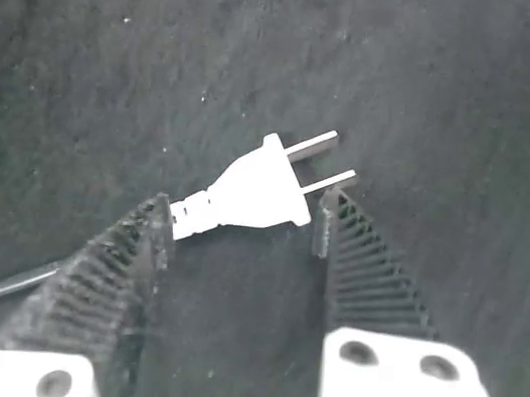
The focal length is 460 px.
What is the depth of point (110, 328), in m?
0.084
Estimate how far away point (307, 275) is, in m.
0.138
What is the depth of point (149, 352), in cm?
13.8
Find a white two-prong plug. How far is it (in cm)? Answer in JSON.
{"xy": [257, 189], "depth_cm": 13.0}
